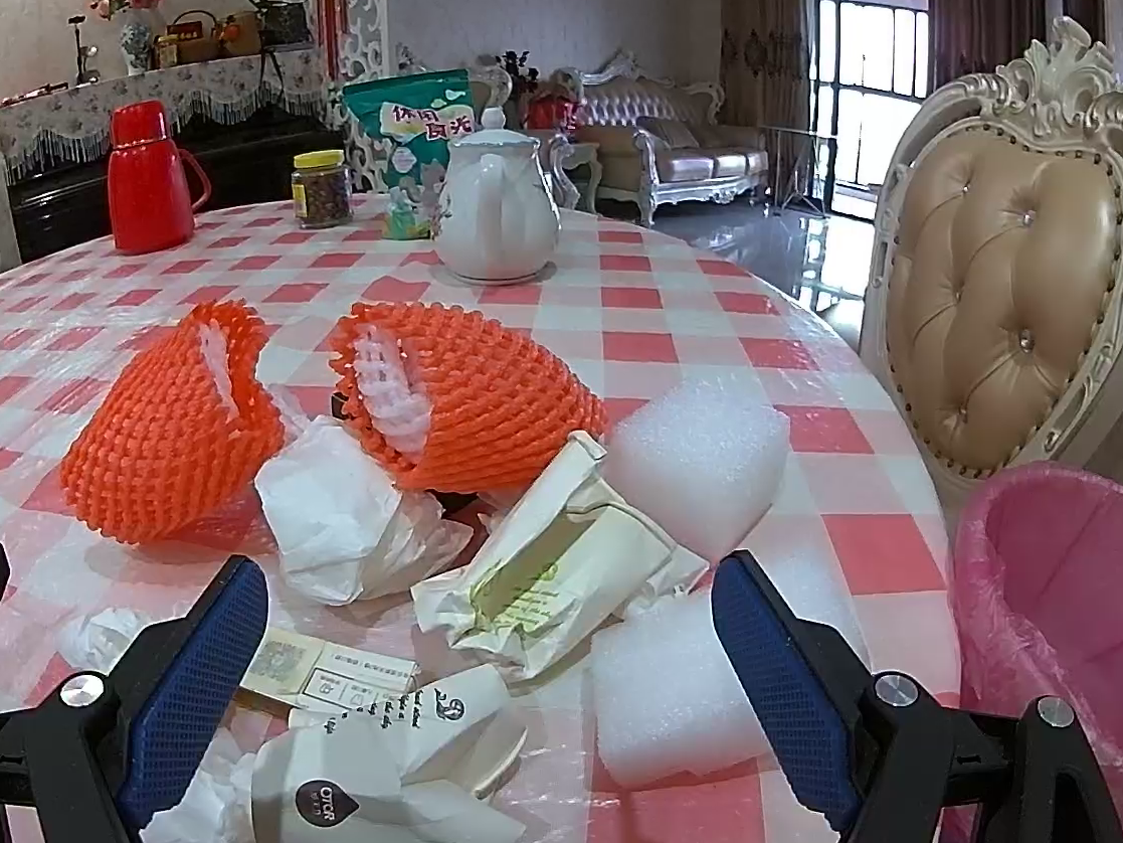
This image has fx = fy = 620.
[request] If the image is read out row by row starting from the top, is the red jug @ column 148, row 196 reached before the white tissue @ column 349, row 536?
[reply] Yes
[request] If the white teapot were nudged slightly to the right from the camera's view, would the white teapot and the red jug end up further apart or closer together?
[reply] Further apart
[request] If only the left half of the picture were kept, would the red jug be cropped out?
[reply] No
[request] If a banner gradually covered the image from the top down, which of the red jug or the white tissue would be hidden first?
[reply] The red jug
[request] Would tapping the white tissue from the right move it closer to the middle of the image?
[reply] No
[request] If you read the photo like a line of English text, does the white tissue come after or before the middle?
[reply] Before
